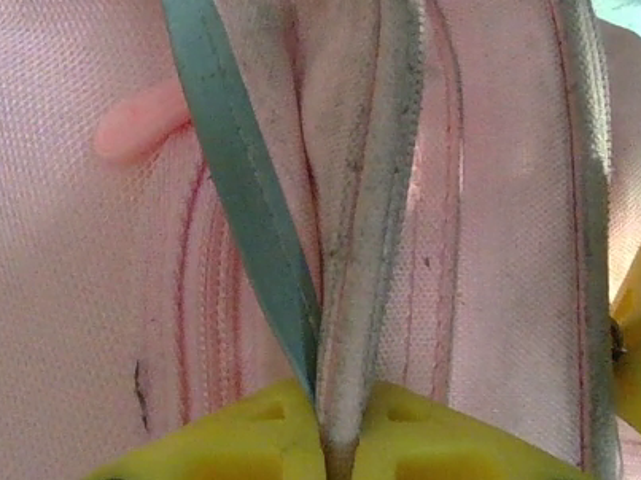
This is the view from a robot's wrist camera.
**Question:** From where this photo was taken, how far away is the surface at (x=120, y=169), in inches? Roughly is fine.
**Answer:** about 6in

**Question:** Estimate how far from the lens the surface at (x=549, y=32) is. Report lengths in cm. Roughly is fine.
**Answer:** about 11cm

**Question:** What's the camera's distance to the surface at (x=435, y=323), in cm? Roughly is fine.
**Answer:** about 11cm

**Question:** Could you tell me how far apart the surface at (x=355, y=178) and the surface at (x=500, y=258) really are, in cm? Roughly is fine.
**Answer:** about 4cm

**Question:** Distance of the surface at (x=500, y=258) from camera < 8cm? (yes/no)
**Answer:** no

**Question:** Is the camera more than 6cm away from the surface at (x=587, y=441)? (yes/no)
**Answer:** yes

